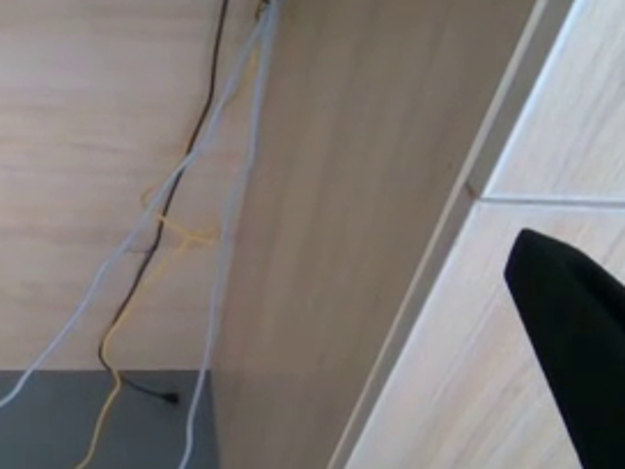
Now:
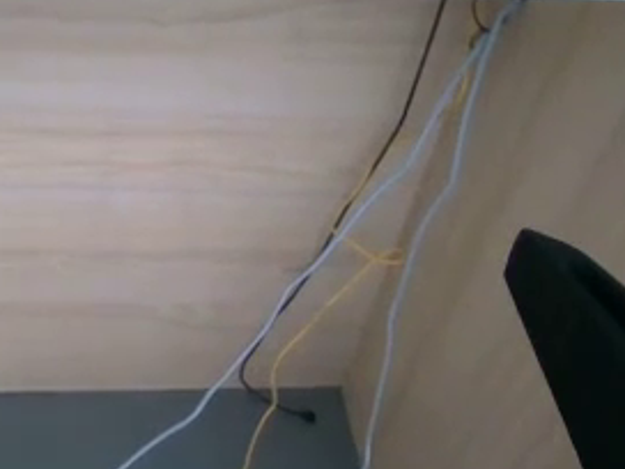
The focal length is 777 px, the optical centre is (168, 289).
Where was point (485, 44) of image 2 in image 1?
[268, 17]
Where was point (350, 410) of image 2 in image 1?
[210, 393]
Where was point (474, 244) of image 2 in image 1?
[270, 222]
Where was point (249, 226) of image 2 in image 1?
[80, 204]
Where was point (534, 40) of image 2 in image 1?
[302, 12]
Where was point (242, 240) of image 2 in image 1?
[76, 218]
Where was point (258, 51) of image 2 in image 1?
[52, 24]
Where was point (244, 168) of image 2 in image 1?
[63, 145]
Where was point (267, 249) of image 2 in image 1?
[104, 227]
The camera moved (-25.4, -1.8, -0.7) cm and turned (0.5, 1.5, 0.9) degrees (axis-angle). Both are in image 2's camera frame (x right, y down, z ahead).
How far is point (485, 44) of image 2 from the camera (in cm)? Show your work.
Same point in image 1: (268, 17)
Lens distortion: small
Corrected for the turn = (268, 17) rotated by (-0.5, -1.5, -0.9) degrees = (243, 24)
Disparity in x = 243 - 485 = -242 px
Pixels from centre = 243 - 168 = 75 px
Depth = (focal length × move right - pixels from centre × move ahead) / disparity = (777 × (-25.4) - 75 × (-0.7)) / (-242) = (-19735.8 - (-52.5)) / (-242) = -19683.3 / (-242) = 81.3 cm
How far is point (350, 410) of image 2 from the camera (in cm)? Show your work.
Same point in image 1: (210, 393)
Lens distortion: small
Corrected for the turn = (210, 393) rotated by (-0.5, -1.5, -0.9) degrees = (191, 399)
Disparity in x = 191 - 350 = -159 px
Pixels from centre = 191 - 168 = 23 px
Depth = (focal length × move right - pixels from centre × move ahead) / disparity = (777 × (-25.4) - 23 × (-0.7)) / (-159) = (-19735.8 - (-16.1)) / (-159) = -19719.7 / (-159) = 124.0 cm
